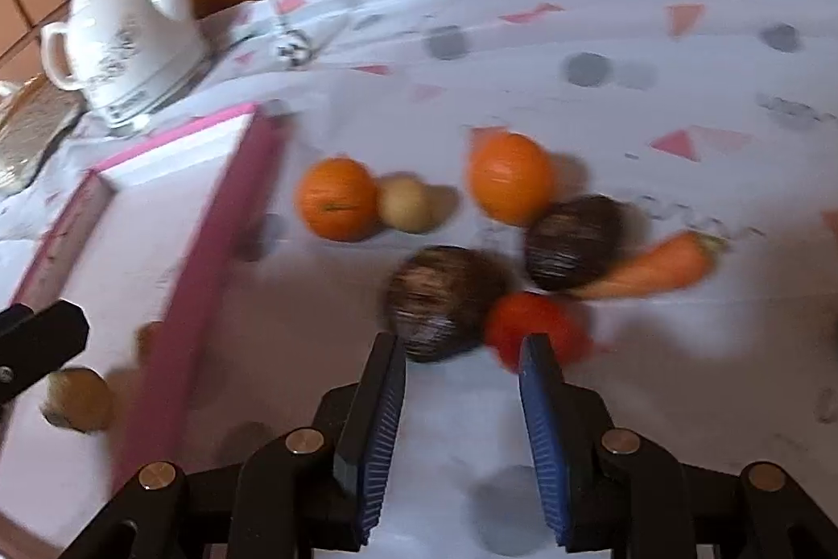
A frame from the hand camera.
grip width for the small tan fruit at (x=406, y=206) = 2.5 cm
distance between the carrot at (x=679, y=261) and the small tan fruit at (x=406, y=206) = 11.9 cm
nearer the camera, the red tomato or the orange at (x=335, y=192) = the red tomato
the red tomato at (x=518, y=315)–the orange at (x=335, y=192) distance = 10.3 cm
